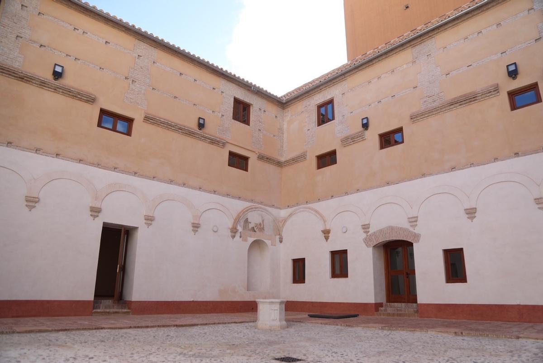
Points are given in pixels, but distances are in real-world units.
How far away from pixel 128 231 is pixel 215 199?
2.90 meters

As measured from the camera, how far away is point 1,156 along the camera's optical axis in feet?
28.3

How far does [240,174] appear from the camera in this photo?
13.6 meters

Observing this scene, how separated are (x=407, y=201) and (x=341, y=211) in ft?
7.70

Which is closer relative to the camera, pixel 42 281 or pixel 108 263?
pixel 42 281

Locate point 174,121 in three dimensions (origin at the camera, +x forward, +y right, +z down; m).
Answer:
(12.14, -3.09, -1.92)

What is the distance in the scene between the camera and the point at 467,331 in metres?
6.82

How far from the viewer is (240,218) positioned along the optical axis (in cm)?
1314

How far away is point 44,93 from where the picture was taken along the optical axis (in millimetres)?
9602

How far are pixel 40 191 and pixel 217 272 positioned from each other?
555cm

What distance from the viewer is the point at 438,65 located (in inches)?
442

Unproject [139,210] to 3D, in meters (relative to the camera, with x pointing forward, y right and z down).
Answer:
(10.71, -3.73, 0.80)

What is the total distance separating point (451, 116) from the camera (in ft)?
34.5

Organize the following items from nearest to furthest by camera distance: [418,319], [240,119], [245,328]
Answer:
1. [245,328]
2. [418,319]
3. [240,119]

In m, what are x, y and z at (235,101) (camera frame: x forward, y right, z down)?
(14.24, -1.35, -3.00)

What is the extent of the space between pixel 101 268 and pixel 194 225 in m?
5.20

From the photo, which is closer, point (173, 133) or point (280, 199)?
point (173, 133)

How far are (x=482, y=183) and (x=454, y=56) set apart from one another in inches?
154

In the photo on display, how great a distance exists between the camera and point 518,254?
8.59m

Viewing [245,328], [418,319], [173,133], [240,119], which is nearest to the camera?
[245,328]

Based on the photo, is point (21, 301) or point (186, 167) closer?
point (21, 301)

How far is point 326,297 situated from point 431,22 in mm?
9176

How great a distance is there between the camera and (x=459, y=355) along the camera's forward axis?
4871 millimetres
